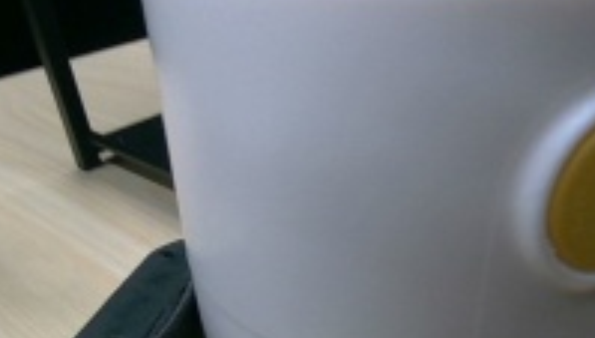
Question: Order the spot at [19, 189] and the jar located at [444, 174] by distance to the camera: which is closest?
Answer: the jar located at [444, 174]

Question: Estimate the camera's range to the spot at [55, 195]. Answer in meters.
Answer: 0.384 meters

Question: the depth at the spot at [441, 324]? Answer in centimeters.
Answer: 5.8 centimeters

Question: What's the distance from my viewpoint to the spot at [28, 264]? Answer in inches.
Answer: 12.5 inches

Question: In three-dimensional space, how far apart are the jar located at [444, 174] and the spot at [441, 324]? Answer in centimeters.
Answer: 1.5 centimeters

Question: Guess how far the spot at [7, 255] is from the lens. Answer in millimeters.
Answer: 327 millimeters

